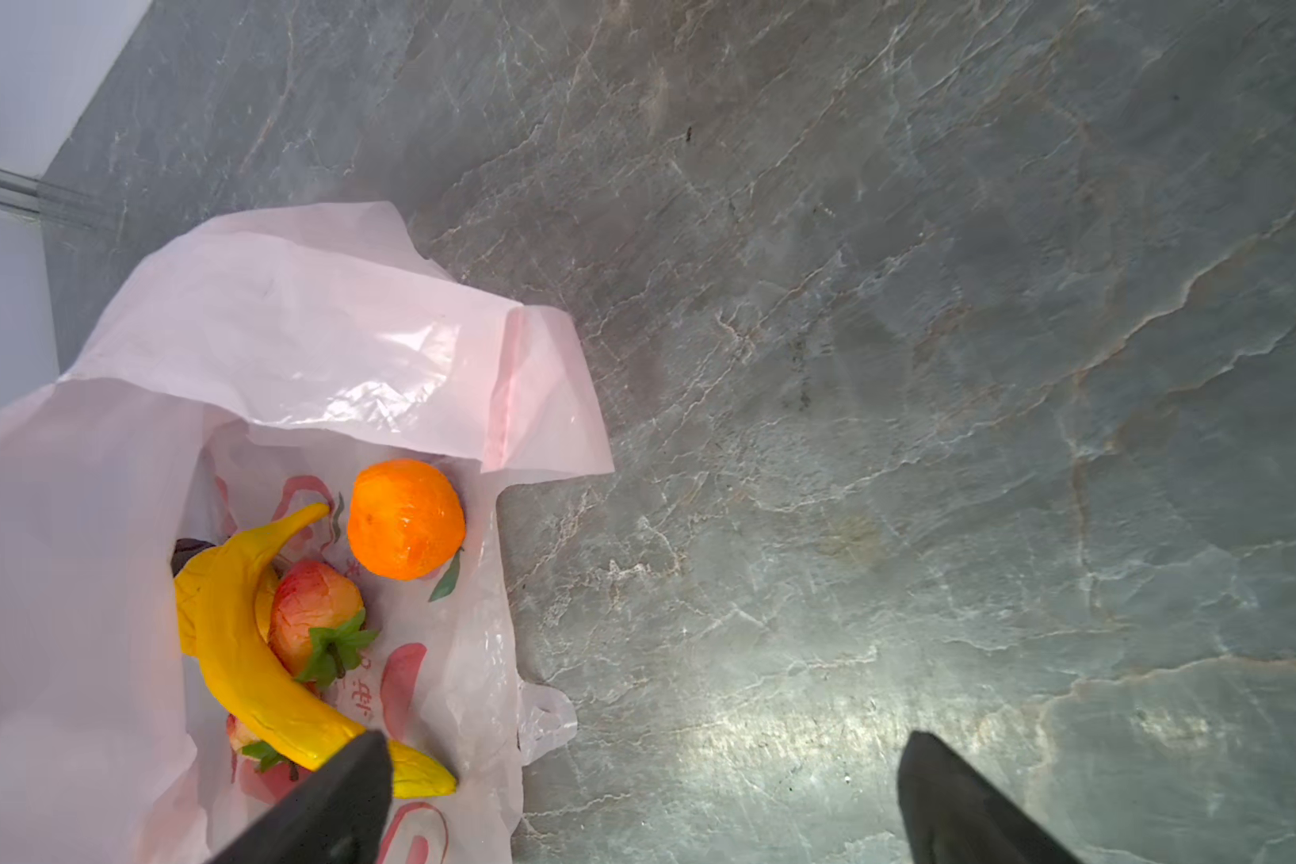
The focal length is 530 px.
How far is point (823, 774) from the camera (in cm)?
20.2
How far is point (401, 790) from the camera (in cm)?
27.3
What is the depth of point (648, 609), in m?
0.236
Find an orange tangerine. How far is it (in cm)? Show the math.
Position in the image: (406, 518)
Endpoints: (348, 520), (464, 520)
Apparent span = 464 - 348 = 116 px
Physical span ~ 5.7 cm
Depth = focal length * physical span / apparent span = 530 * 5.7 / 116 = 26.0 cm
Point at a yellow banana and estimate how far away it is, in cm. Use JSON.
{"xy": [245, 642], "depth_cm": 28.3}
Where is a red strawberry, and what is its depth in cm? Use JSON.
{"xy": [311, 605], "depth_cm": 29.9}
